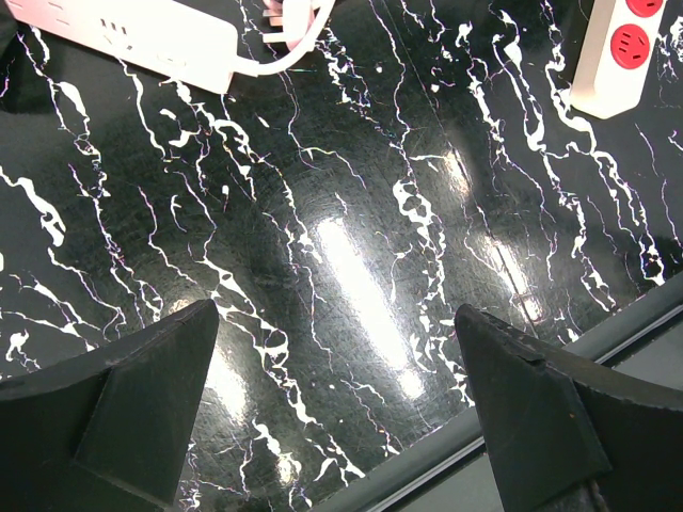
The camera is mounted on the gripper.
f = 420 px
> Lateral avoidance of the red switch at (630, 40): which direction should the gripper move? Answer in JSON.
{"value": "left"}
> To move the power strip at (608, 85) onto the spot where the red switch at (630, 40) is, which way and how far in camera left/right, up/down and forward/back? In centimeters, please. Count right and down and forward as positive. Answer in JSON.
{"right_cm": 1.7, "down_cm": -3.8, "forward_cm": 0.0}
